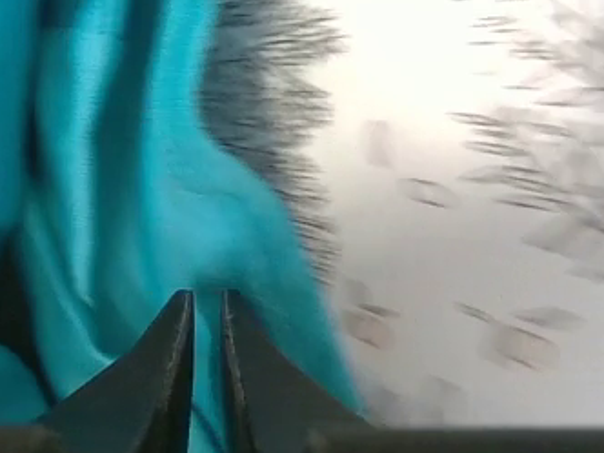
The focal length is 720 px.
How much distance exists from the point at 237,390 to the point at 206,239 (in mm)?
57

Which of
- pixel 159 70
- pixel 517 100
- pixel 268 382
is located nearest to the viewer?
pixel 268 382

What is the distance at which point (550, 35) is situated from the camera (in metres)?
0.110

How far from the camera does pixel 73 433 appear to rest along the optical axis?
0.242ft

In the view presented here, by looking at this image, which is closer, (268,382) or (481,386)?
(268,382)

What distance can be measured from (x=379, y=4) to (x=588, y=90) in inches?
1.43

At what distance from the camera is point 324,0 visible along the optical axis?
12.8cm

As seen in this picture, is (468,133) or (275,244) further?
(275,244)

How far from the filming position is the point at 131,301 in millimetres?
155

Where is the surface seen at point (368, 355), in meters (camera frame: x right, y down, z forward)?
(0.012, 0.025, 0.140)

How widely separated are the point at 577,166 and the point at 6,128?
4.05 inches

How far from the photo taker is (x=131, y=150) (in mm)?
148

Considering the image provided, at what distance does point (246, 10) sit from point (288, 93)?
0.060ft

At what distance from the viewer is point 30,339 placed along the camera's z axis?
160 millimetres

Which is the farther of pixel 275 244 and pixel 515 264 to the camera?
pixel 275 244

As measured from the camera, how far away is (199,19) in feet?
0.443

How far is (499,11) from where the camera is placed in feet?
0.372

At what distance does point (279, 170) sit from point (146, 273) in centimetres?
3.8

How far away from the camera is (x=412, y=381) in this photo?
13.6 cm

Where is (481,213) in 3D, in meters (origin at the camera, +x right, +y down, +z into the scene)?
(0.029, -0.002, 0.122)

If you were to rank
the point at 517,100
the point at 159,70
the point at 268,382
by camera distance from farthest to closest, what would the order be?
the point at 159,70 → the point at 517,100 → the point at 268,382

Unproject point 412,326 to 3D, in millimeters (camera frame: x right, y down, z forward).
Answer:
(20, 18, 133)

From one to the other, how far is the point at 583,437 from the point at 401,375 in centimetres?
10.3
